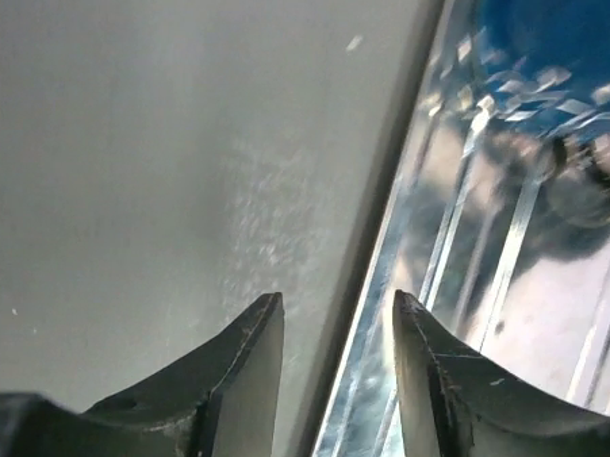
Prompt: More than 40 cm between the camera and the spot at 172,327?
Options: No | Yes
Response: No

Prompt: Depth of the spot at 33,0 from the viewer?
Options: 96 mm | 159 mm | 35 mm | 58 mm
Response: 159 mm

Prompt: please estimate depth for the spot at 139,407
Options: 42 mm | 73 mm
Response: 73 mm

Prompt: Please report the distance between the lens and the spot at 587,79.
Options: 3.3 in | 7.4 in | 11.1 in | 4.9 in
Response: 7.4 in

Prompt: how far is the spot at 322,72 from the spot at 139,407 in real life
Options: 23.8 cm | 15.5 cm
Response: 15.5 cm

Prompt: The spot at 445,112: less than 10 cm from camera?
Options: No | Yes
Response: No

